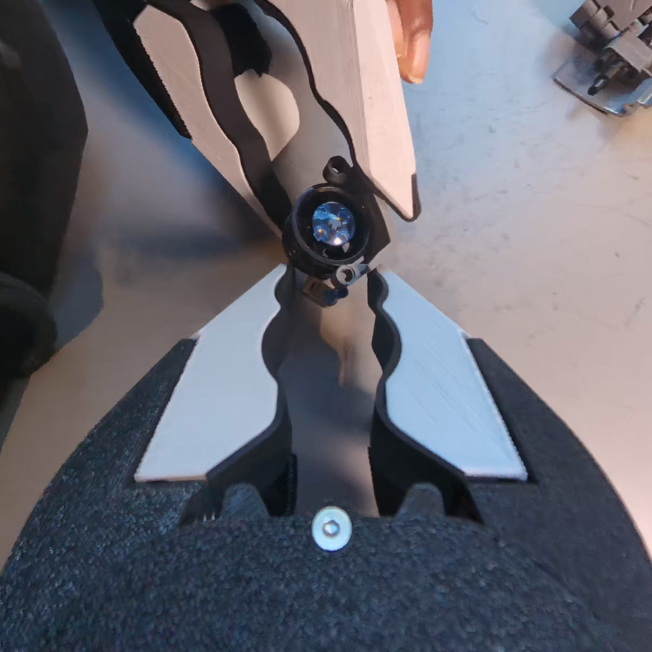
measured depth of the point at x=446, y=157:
173 millimeters
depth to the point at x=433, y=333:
95 millimeters
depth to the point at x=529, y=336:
157 millimeters
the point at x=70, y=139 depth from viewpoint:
165 millimeters
